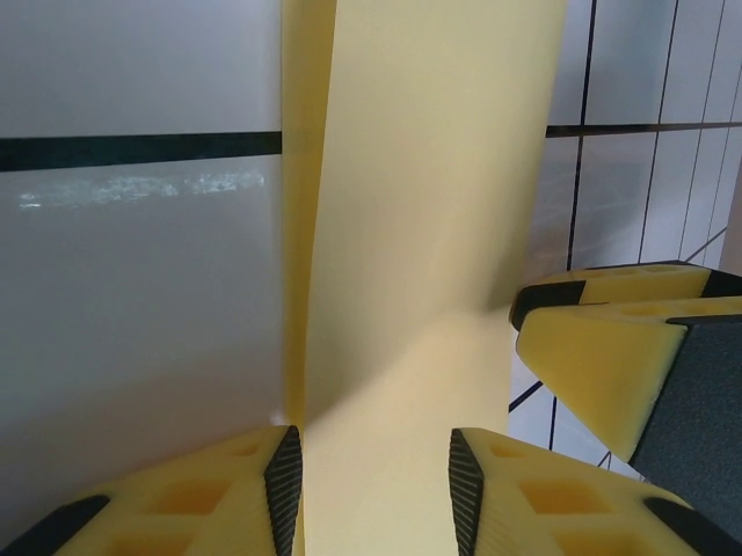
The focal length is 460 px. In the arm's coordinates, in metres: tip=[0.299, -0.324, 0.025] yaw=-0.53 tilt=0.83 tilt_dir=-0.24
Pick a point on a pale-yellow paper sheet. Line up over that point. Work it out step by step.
Pale-yellow paper sheet: at (431, 127)
Going straight down, the gripper lands at: (326, 419)
Error right in the picture: about 0.035 m
Error up in the picture: about 0.065 m
Picture right, in the arm's axes = (cos(yaw), sin(yaw)) = (cos(-0.53), sin(-0.53)) = (0.863, -0.506)
Picture up, in the arm's axes = (-sin(yaw), cos(yaw)) = (0.506, 0.863)
Move = error right * picture right + error up * picture up = 0.035 * (0.863, -0.506) + 0.065 * (0.506, 0.863) = (0.063, 0.038) m
Goal = tip + move = (0.299, -0.324) + (0.063, 0.038) = (0.362, -0.286) m
Length of the move = sqrt(0.063^2 + 0.038^2) = 0.074 m
Lined up already (within 0.02 m)? 0.074 >= 0.02, so no
